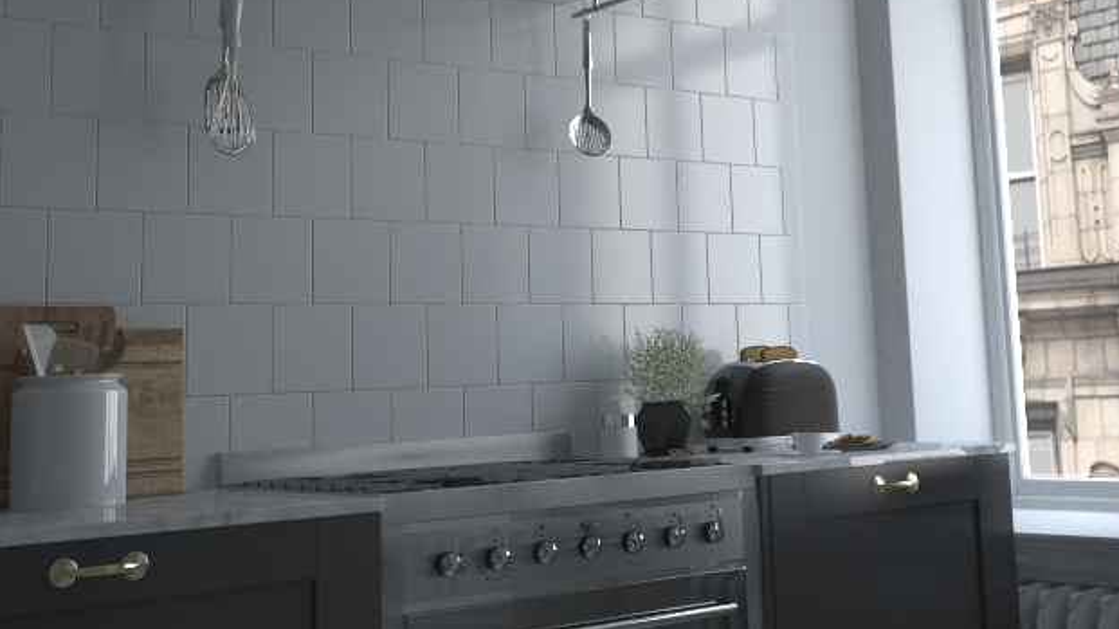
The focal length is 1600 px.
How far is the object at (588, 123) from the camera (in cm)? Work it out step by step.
Edge pixels: (583, 16), (607, 151)
Actual size ≈ 29.8 cm
Apparent size = √((607 − 583)² + (151 − 16)²) = 137 px
Depth = focal length × actual size ÷ apparent size = 1600 × 29.8 ÷ 137 = 348.0 cm
